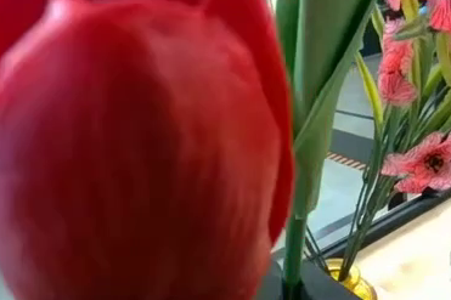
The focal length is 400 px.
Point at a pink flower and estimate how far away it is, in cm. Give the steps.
Pixel: (429, 167)
Edges: (423, 140), (431, 186)
Apparent span = √((431 - 423)² + (186 - 140)²) = 47 px
Real span ≈ 2.0 cm
Depth = focal length × real span / apparent span = 400 × 2.0 / 47 = 17.0 cm
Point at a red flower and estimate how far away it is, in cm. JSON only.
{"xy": [85, 232], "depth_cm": 4.9}
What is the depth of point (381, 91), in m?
0.18
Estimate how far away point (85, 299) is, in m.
0.05
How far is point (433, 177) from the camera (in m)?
0.17
